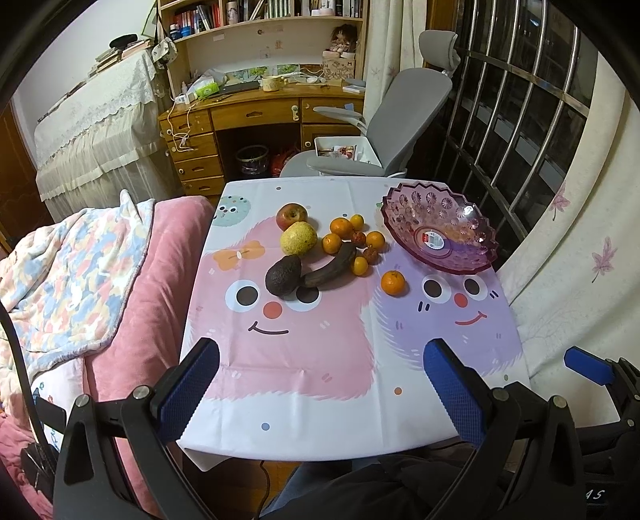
<question>If the orange near (392, 282) drifted to the right in the image, would it gain clearance from the apple?</question>
<answer>Yes</answer>
<question>Shifting my gaze from the orange near (392, 282) to the apple in this shot, do my eyes move right or left?</question>
<answer>Left</answer>
